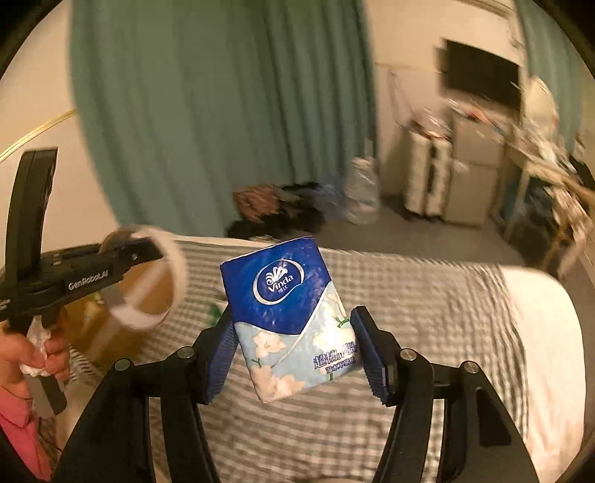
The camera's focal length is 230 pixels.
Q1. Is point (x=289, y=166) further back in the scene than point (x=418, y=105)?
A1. yes

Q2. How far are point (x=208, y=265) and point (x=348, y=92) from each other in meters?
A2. 1.69

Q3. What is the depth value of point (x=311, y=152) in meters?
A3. 1.89

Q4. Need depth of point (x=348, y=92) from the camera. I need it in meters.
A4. 1.46

